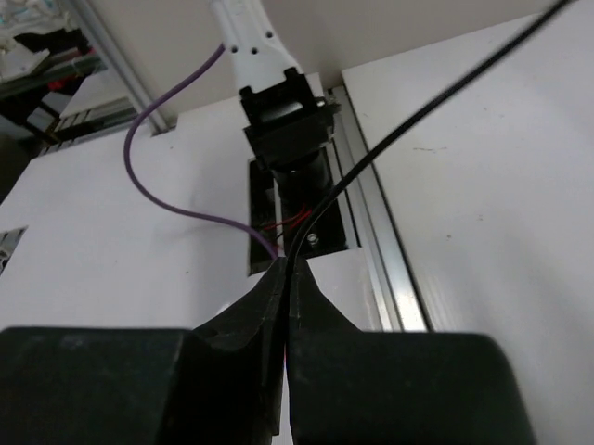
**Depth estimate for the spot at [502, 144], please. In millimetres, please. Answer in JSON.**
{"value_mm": 430}

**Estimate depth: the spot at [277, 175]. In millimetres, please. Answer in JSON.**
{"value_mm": 406}

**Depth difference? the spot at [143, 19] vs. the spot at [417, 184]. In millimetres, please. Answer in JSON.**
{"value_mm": 120}

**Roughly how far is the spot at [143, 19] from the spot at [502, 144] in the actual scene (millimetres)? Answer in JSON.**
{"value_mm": 536}

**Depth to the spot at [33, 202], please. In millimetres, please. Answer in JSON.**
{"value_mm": 616}

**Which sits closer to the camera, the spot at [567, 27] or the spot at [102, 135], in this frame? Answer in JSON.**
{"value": "spot at [567, 27]"}

